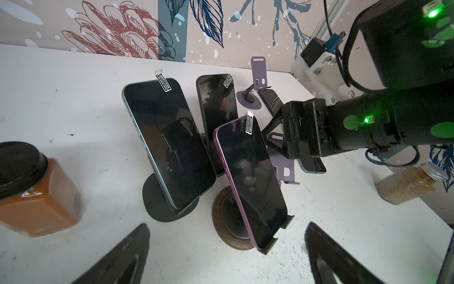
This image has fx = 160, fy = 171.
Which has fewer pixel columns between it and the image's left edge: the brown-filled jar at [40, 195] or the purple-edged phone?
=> the brown-filled jar
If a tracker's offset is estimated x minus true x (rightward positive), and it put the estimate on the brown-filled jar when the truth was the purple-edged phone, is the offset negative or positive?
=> negative
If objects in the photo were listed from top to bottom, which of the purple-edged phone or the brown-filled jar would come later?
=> the brown-filled jar
